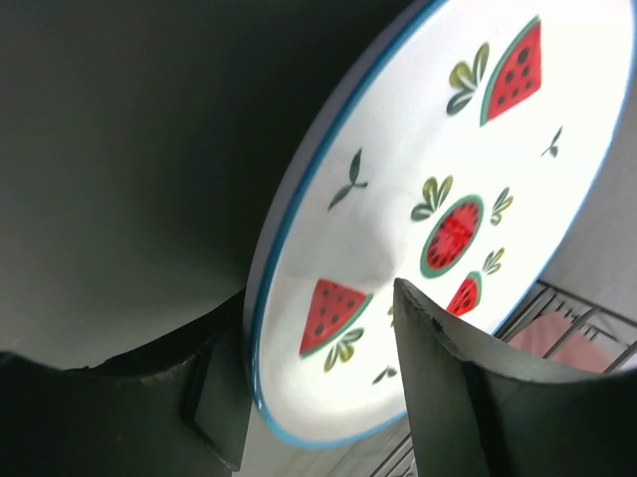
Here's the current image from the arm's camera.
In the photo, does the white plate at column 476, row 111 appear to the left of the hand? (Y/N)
N
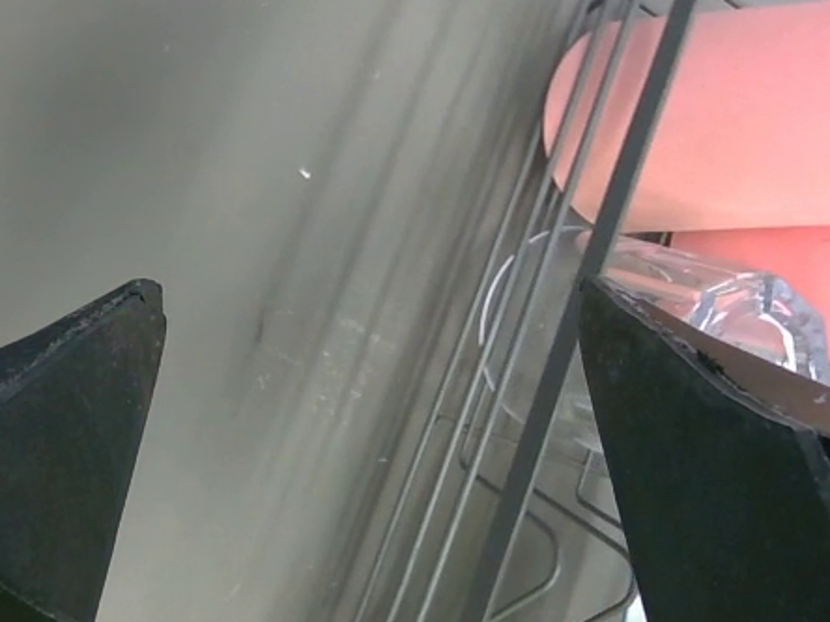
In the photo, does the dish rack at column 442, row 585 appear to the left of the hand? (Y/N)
N
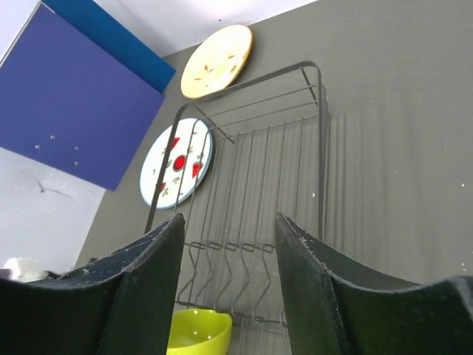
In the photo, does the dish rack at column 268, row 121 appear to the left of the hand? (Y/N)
N
